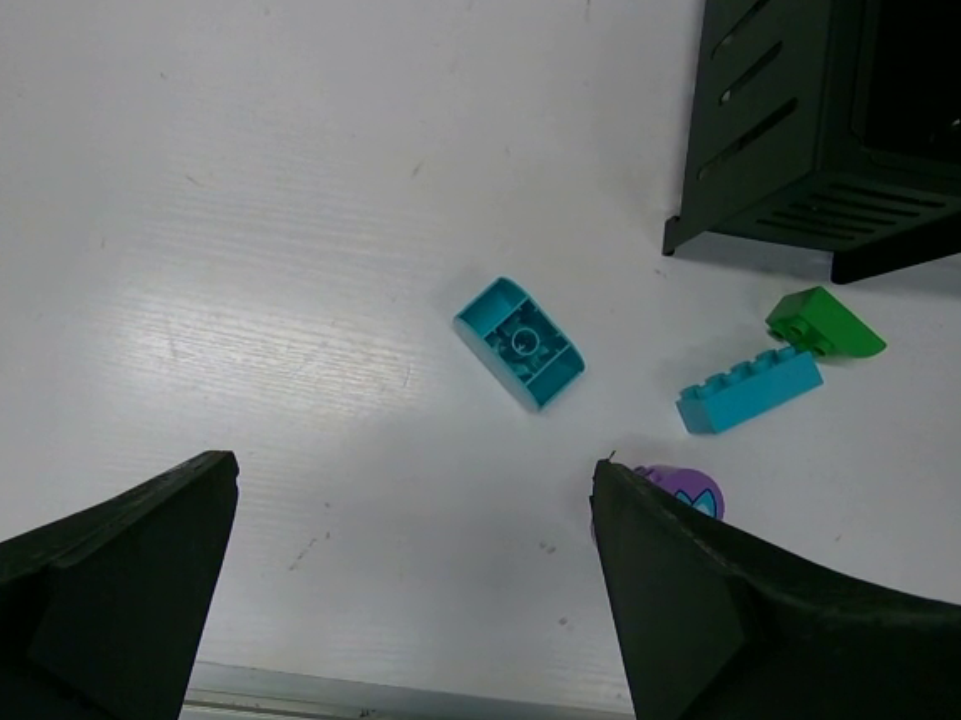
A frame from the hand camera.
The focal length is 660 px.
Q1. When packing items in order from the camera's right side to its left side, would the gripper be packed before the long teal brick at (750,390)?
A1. No

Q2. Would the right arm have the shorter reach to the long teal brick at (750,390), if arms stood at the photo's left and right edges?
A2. Yes

